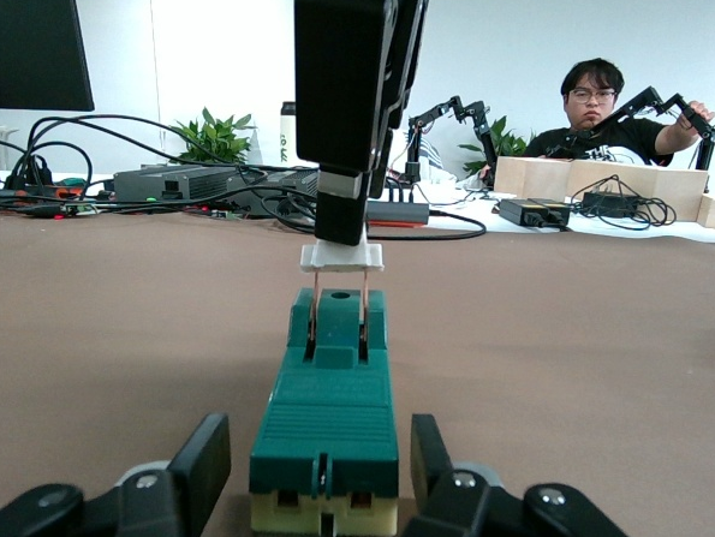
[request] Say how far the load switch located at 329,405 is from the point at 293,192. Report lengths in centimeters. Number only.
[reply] 52.7
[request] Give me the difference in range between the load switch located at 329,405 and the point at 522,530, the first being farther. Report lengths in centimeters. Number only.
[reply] 5.2
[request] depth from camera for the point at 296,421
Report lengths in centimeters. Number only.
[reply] 14.5
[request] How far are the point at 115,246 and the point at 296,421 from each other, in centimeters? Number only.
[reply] 41.1
